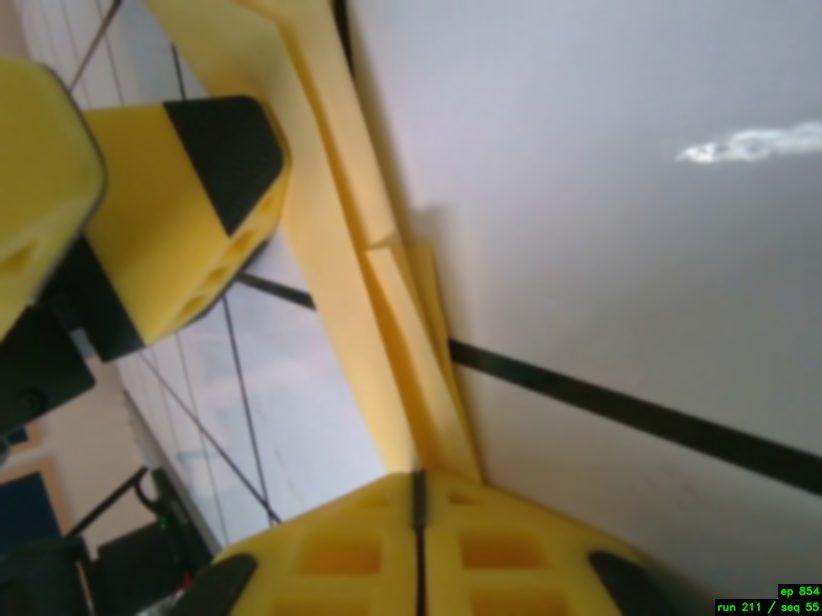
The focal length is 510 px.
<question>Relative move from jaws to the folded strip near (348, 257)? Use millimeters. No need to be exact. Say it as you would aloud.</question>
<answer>left thirteen millimetres; up forty millimetres; forward nineteen millimetres</answer>
